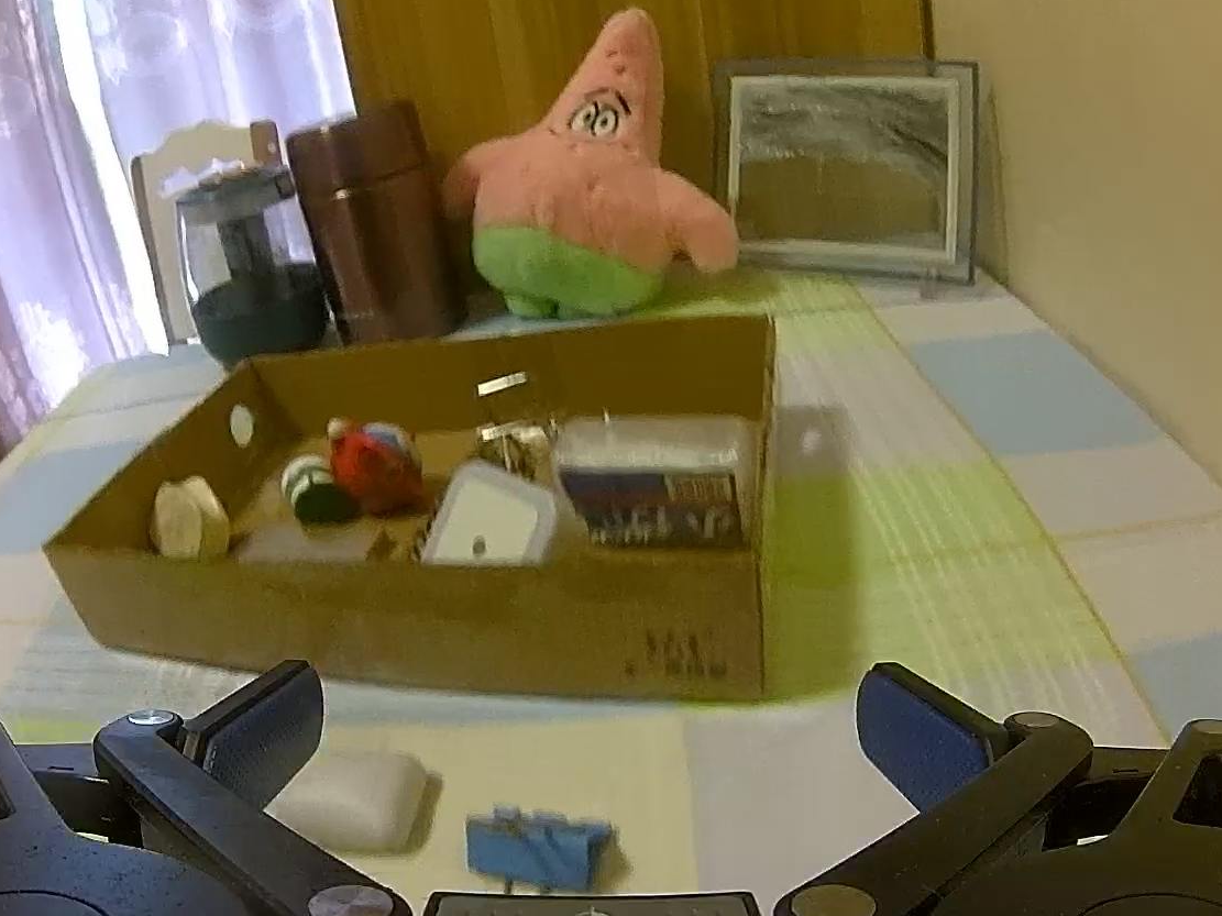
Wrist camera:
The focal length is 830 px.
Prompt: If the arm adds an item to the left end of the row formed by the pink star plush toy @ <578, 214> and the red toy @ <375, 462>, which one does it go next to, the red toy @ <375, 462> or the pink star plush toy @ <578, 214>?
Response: the red toy

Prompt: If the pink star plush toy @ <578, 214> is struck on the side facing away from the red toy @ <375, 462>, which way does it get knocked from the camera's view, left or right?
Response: left

